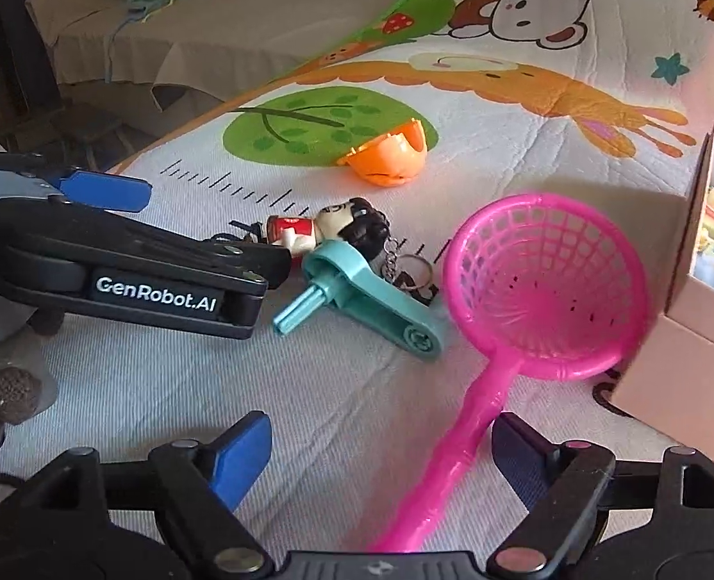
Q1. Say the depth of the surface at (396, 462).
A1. 158 mm

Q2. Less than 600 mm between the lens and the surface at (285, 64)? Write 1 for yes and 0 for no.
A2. 0

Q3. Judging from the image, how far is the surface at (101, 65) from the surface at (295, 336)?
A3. 1548 mm

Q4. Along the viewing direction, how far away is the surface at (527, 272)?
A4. 185 mm

